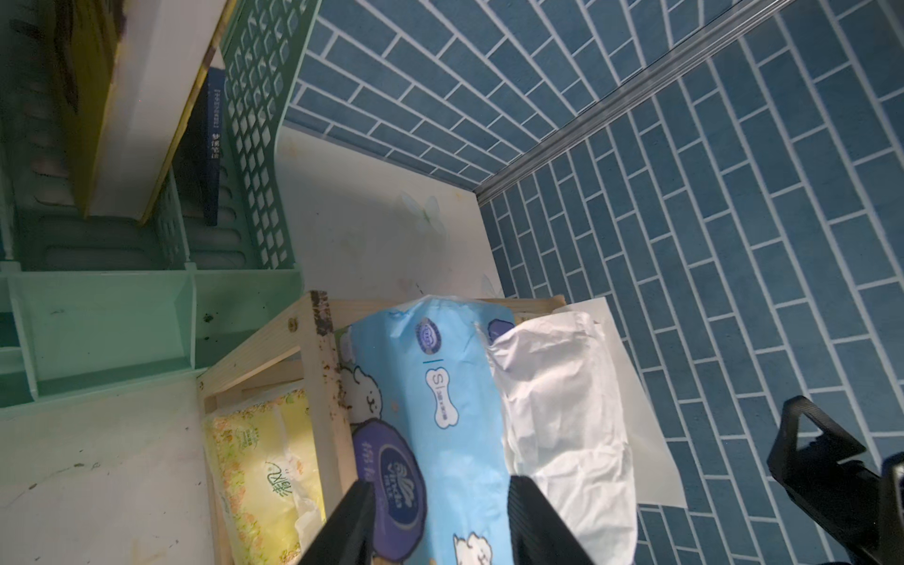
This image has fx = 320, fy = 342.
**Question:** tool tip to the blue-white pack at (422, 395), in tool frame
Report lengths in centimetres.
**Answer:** left 0.8 centimetres, up 0.1 centimetres and forward 3.4 centimetres

